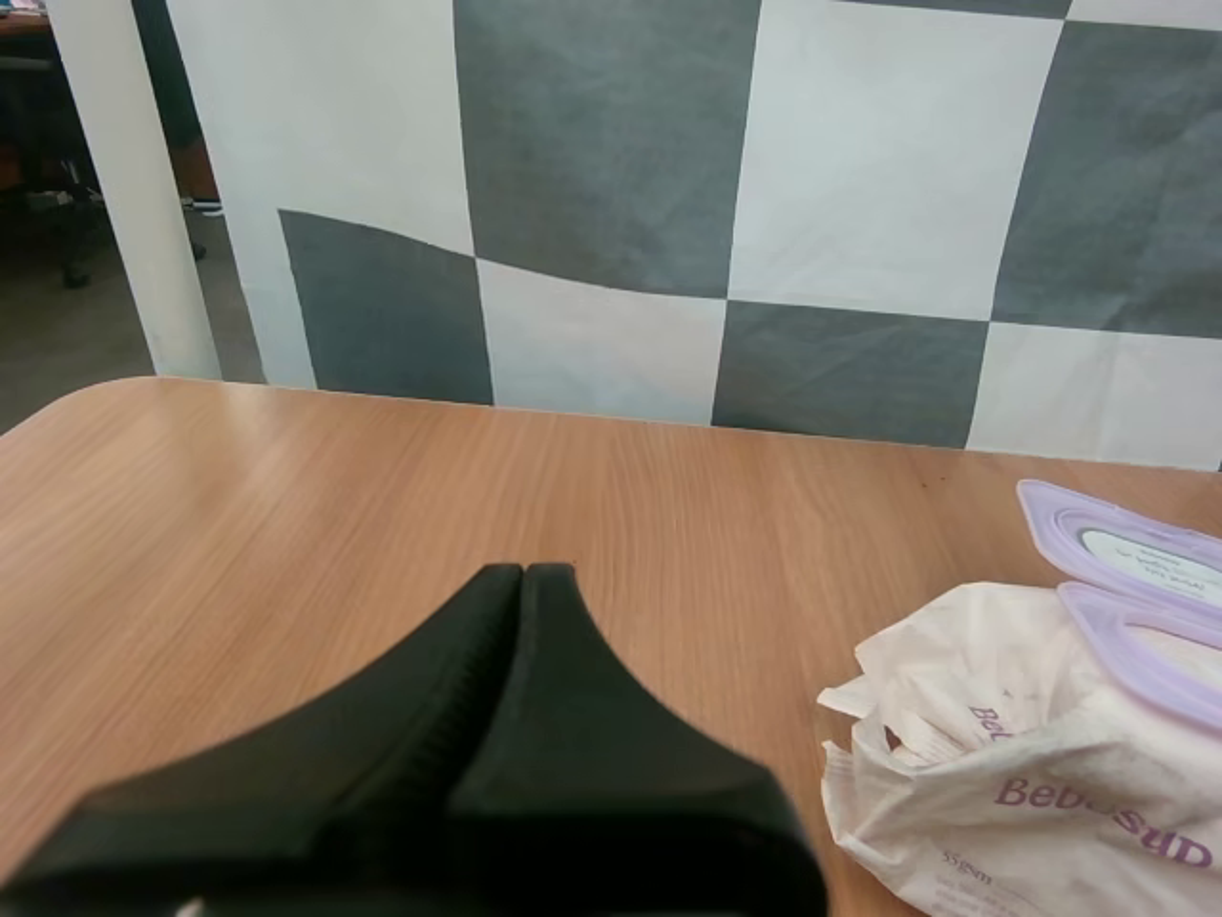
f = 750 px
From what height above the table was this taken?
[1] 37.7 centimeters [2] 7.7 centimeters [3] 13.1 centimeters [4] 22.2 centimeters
[4] 22.2 centimeters
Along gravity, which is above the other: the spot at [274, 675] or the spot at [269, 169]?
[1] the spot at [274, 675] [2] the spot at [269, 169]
[2] the spot at [269, 169]
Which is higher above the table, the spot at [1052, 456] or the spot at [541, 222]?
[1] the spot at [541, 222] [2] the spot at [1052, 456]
[1] the spot at [541, 222]
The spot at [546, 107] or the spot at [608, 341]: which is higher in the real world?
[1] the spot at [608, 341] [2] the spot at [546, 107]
[2] the spot at [546, 107]
